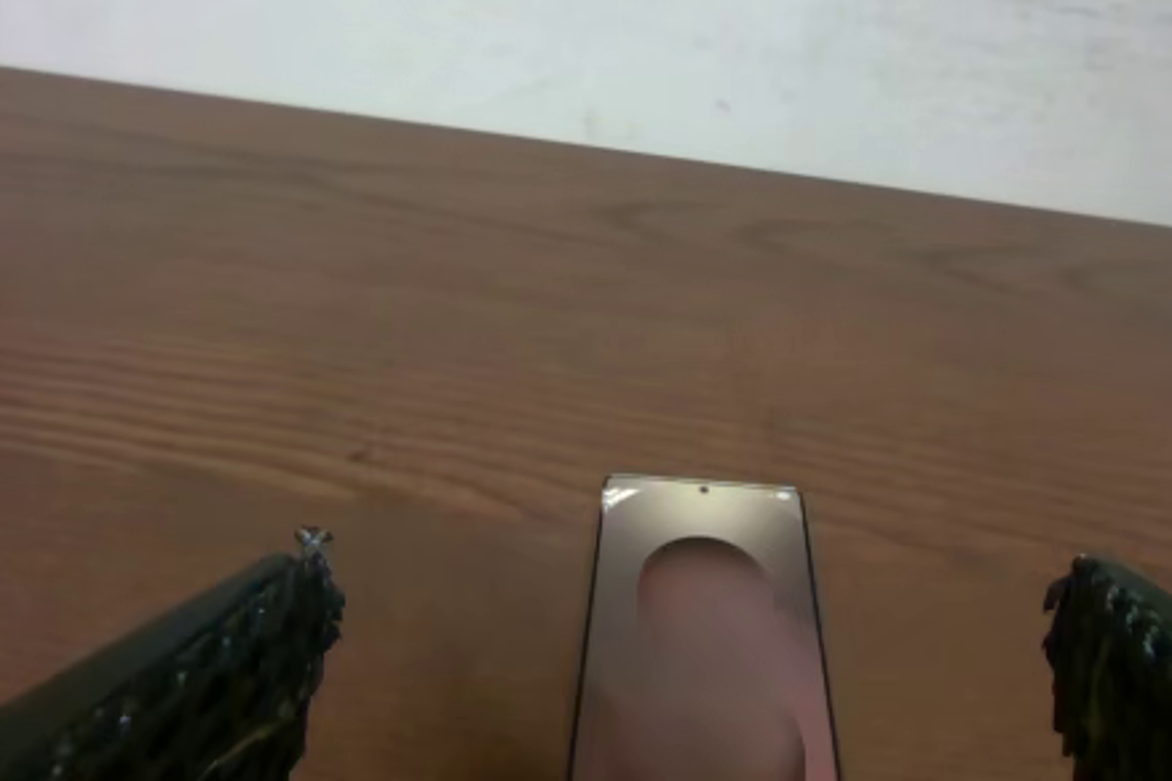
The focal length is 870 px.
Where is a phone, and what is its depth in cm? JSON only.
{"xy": [702, 704], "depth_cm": 26.4}
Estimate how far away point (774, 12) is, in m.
0.562
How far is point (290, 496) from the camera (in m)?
0.311
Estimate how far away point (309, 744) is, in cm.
23.7
